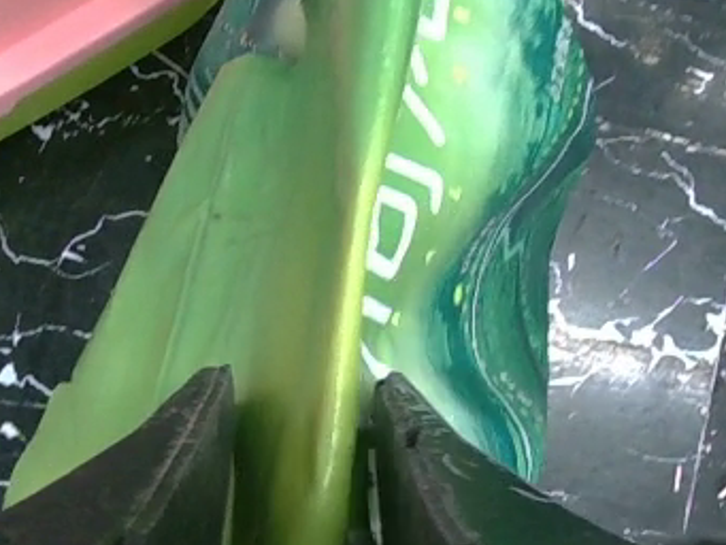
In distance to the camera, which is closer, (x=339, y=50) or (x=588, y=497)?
(x=339, y=50)

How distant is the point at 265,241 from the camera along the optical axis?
0.496 ft

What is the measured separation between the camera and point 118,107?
1.083 ft

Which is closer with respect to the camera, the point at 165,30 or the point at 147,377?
the point at 147,377

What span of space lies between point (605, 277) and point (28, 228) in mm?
228

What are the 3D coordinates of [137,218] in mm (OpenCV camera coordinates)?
(-89, -21, 324)

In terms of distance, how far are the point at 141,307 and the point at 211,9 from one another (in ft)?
0.668

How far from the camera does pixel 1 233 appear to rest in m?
0.319

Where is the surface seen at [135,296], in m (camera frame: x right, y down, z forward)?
(-0.048, 0.005, 0.171)

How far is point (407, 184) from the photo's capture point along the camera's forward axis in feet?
0.532

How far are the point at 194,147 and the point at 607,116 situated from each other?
0.214m

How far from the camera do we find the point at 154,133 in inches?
12.98

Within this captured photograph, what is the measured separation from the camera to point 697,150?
1.125 feet

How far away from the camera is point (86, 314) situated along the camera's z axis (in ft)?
1.038

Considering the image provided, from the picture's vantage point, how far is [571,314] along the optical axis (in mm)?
329

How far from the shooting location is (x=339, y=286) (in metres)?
0.124

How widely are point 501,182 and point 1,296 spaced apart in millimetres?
216

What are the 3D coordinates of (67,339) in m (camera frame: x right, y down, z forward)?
(-0.115, 0.026, 0.314)

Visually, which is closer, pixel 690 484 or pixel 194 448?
pixel 194 448

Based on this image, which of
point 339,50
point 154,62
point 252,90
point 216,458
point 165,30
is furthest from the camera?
point 154,62

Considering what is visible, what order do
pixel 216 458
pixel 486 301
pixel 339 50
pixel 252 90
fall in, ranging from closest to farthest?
1. pixel 216 458
2. pixel 339 50
3. pixel 252 90
4. pixel 486 301

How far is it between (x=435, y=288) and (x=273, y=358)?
52 mm

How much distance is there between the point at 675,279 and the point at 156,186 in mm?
208
